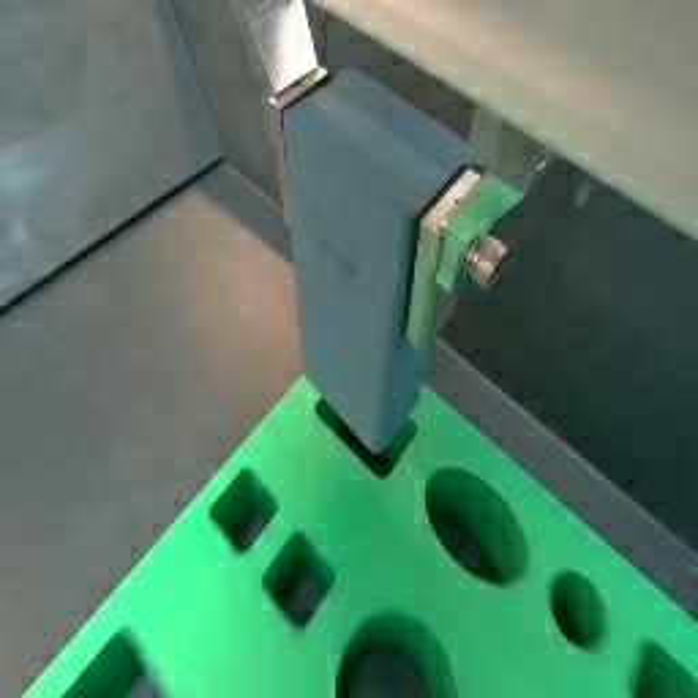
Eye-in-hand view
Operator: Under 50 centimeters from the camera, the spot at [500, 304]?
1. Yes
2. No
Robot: 1.
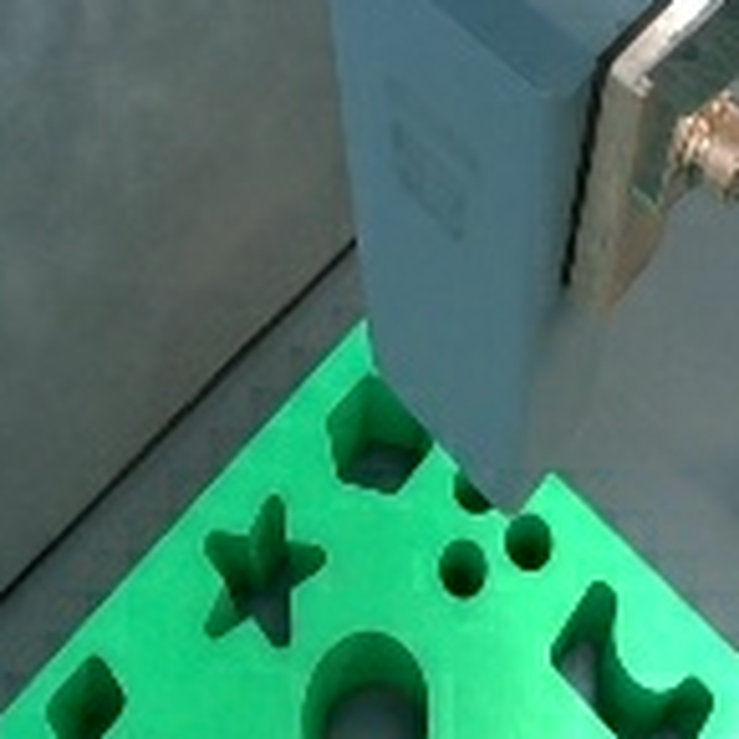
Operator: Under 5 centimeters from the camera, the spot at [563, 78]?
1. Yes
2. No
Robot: 2.
